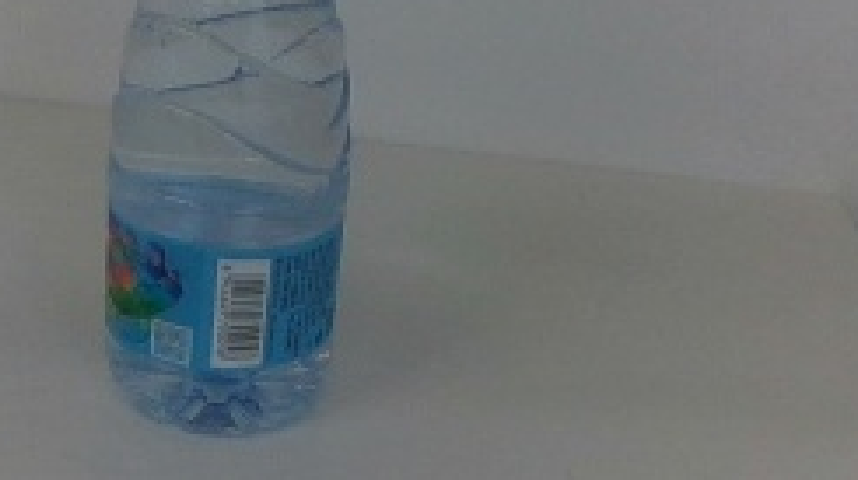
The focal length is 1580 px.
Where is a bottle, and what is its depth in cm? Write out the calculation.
Position in the image: (229, 148)
Edges: (114, 117), (349, 124)
Apparent size = √((349 − 114)² + (124 − 117)²) = 235 px
Actual size ≈ 6.4 cm
Depth = focal length × actual size ÷ apparent size = 1580 × 6.4 ÷ 235 = 43.0 cm
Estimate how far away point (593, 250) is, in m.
0.604
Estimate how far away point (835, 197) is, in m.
0.669
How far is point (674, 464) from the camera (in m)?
0.473
